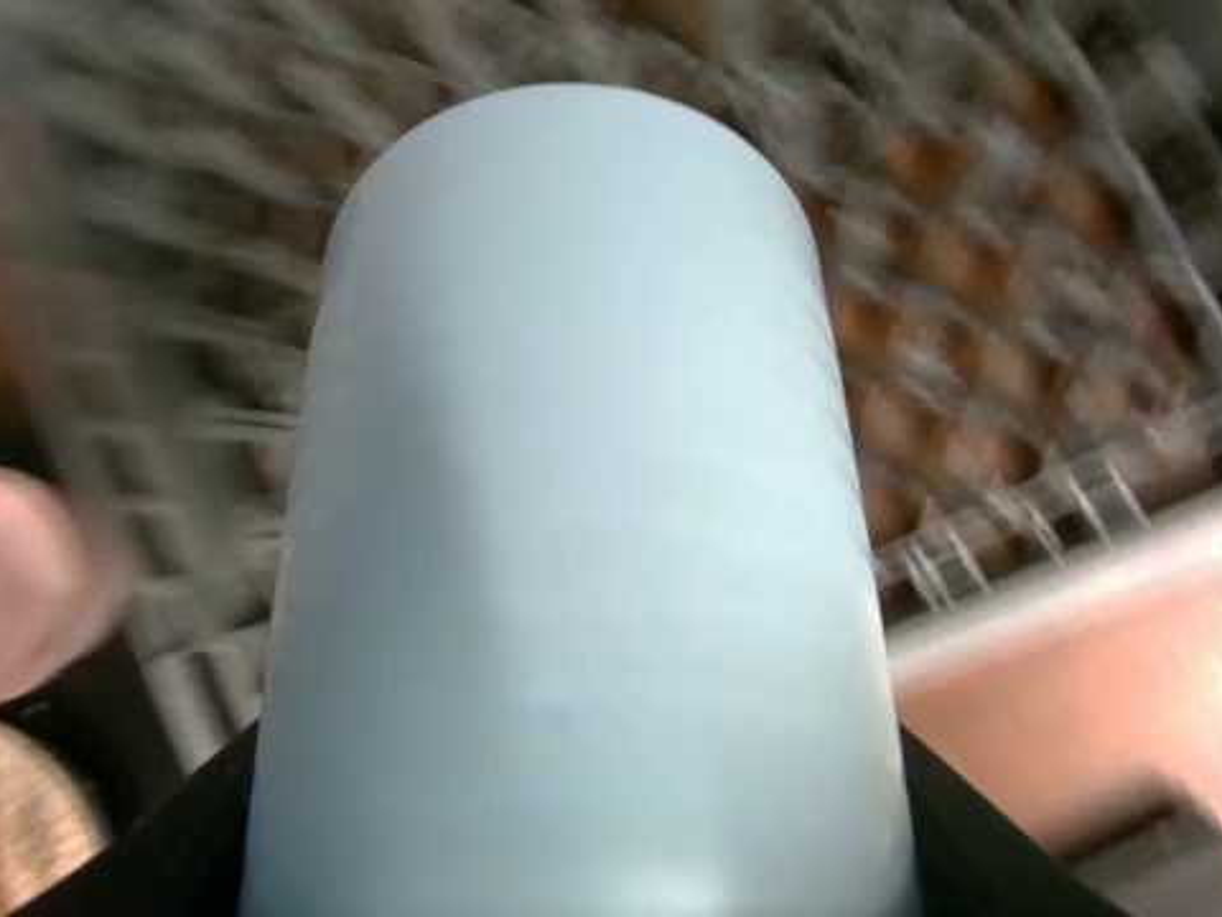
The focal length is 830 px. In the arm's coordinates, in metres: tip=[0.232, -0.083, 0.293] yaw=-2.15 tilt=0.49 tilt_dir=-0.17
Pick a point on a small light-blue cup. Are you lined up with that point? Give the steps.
Small light-blue cup: pixel (576, 510)
Where the gripper would land: (550, 758)
Offset right in the image ~ 0.008 m
Offset up in the image ~ 0.030 m
Image right, in the arm's axes = (cos(yaw), sin(yaw)) = (cos(-2.15), sin(-2.15)) = (-0.547, -0.837)
Image up, in the arm's axes = (-sin(yaw), cos(yaw)) = (0.837, -0.547)
Move = offset right * image right + offset up * image up = 0.008 * (-0.547, -0.837) + 0.030 * (0.837, -0.547) = (0.021, -0.023) m
Target = tip + move = (0.232, -0.083) + (0.021, -0.023) = (0.253, -0.106) m
Length of the move = sqrt(0.021**2 + (-0.023)**2) = 0.031 m
Lined up (within 0.02 m)? 0.031 >= 0.02, so no
